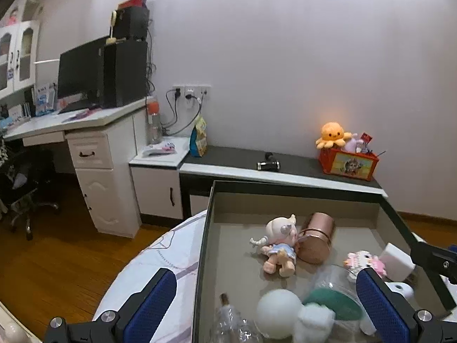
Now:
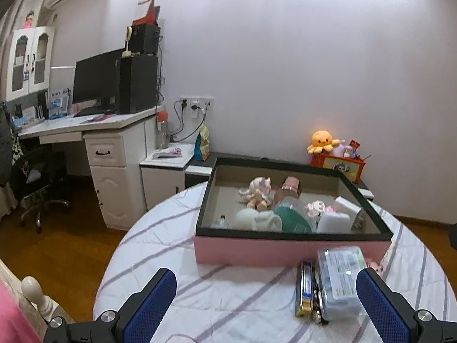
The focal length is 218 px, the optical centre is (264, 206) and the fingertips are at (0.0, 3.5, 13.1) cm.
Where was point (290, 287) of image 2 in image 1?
out of view
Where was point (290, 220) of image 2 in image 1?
[335, 301]
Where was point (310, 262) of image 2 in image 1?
out of view
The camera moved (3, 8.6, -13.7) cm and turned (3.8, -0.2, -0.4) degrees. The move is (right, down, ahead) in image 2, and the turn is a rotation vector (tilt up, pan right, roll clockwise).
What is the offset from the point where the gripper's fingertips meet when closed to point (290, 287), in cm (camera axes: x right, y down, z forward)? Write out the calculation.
Same point in image 1: out of view, so can't triangulate
Depth ≈ 25.8 cm
Right of the camera ≈ 3.3 cm
Down from the camera ≈ 10.1 cm
From the fingertips = (right, down, depth) − fingertips = (3.3, 10.1, 25.8) − (0.0, 3.5, 13.1) = (3.3, 6.6, 12.7) cm
Would the fingertips close on that exact spot? no
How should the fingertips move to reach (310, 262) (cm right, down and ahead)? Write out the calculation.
Same point in image 1: out of view, so can't triangulate
Depth ≈ 27.9 cm
Right of the camera ≈ 6.2 cm
Down from the camera ≈ 7.4 cm
From the fingertips = (right, down, depth) − fingertips = (6.2, 7.4, 27.9) − (0.0, 3.5, 13.1) = (6.2, 3.9, 14.8) cm
Would the fingertips close on that exact spot? no
